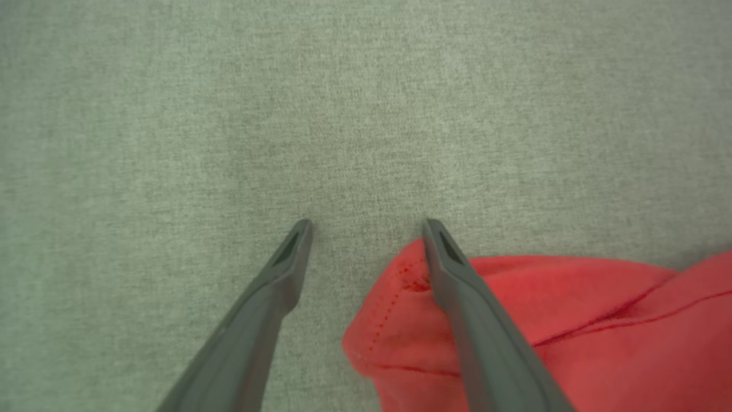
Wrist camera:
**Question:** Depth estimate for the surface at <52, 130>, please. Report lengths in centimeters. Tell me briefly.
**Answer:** Close to 9.9 centimetres.

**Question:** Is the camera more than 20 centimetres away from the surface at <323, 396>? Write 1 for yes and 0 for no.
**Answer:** 0

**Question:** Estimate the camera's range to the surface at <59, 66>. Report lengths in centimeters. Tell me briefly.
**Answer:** The surface at <59, 66> sits about 10.1 centimetres away.

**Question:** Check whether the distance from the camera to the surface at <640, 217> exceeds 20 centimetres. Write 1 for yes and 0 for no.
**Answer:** 0

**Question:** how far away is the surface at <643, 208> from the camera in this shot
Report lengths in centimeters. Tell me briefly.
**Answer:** The surface at <643, 208> sits about 10.4 centimetres away.

